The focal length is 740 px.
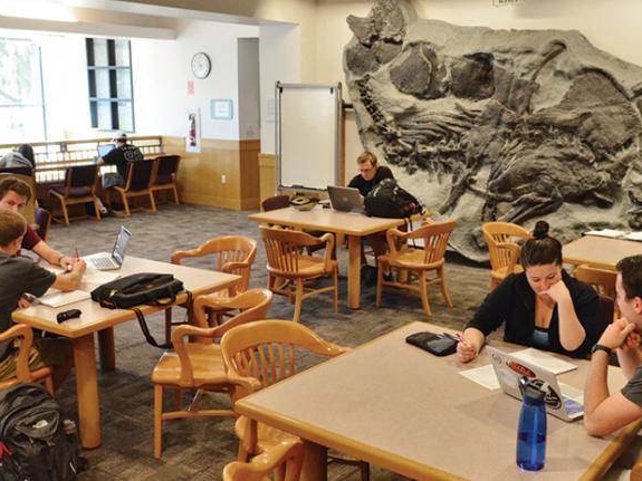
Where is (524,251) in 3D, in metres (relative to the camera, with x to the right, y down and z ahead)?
(0.78, 0.04, 2.77)

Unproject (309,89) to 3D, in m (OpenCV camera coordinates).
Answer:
(-0.12, -1.70, 8.32)

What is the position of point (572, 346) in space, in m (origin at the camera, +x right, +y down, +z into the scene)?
(0.93, 0.39, 2.67)

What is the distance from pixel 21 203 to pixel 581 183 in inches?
185

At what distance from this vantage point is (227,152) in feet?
35.4

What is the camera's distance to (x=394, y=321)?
5.54m

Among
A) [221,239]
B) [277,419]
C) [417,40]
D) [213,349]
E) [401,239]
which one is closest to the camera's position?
[277,419]

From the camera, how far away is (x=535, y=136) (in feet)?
22.4

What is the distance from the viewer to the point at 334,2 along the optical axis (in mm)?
8439

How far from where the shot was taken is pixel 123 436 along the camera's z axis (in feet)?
12.2

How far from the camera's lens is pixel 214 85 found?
35.5 ft

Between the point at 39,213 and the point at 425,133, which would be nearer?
the point at 39,213

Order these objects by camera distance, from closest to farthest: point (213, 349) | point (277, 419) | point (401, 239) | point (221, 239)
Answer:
1. point (277, 419)
2. point (213, 349)
3. point (221, 239)
4. point (401, 239)

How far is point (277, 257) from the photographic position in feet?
17.8

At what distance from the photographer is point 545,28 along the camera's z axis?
6.89 metres

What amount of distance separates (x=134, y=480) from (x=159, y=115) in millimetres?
9114

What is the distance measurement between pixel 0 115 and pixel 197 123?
5059 mm

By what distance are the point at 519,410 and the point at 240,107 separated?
348 inches

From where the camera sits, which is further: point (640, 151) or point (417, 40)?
point (417, 40)

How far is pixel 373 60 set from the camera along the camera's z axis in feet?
25.6

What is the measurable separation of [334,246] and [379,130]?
262cm

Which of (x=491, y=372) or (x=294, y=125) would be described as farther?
(x=294, y=125)

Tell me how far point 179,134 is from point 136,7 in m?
4.19
